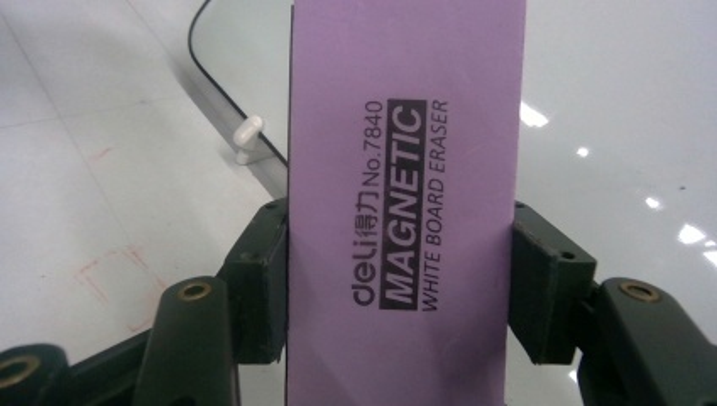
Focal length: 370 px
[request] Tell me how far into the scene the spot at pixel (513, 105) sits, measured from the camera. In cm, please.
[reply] 8.2 centimeters
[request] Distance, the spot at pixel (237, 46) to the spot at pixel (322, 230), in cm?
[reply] 21.9 centimeters
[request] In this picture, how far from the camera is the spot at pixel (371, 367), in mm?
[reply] 88 millimeters
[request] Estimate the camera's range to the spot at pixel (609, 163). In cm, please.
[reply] 16.5 centimeters
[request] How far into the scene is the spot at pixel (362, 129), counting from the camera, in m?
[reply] 0.084 meters
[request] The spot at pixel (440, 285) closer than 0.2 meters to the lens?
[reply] Yes
